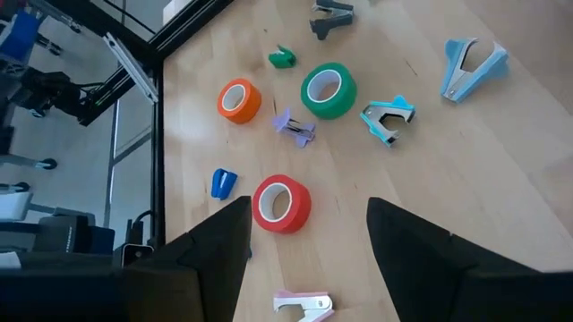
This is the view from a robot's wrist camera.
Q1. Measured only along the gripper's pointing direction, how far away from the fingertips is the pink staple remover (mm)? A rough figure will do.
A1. 107 mm

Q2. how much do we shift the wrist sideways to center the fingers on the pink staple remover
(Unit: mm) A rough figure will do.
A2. right by 16 mm

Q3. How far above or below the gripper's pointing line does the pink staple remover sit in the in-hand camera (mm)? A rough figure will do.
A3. down by 161 mm

